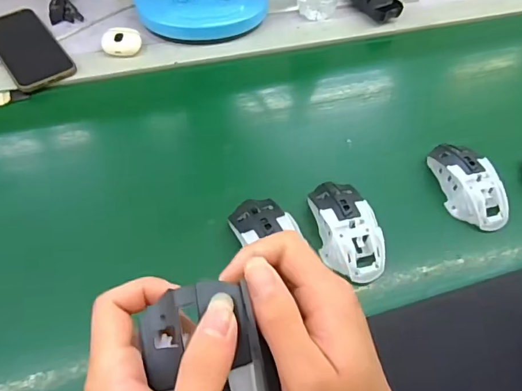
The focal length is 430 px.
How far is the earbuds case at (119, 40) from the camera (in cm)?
59.9
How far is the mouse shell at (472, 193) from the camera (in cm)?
48.9
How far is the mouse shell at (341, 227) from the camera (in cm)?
45.2
